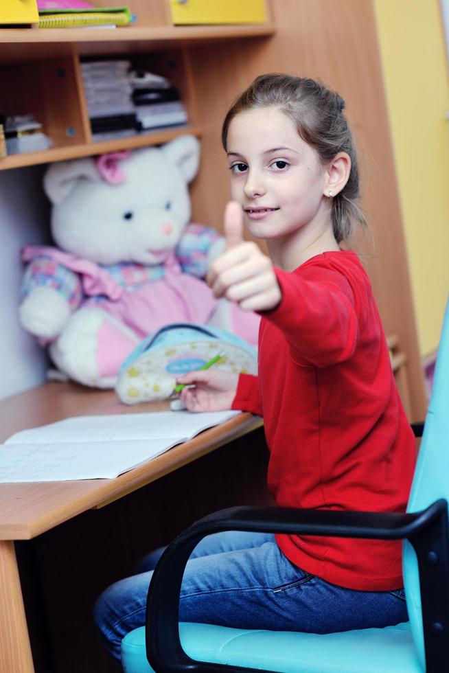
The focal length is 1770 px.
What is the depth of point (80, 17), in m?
2.567
